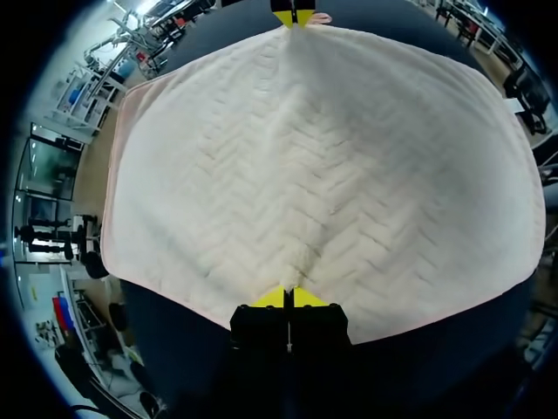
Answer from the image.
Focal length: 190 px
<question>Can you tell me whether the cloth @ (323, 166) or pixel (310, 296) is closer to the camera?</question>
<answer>Pixel (310, 296)</answer>
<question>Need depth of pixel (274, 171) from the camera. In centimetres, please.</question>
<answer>14.9 cm</answer>
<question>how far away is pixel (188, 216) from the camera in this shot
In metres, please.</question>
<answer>0.163 m</answer>
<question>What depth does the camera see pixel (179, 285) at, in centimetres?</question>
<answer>15.7 cm</answer>
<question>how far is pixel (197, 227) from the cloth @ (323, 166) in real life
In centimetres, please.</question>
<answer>12.5 cm</answer>
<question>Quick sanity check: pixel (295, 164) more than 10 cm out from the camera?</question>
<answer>Yes</answer>
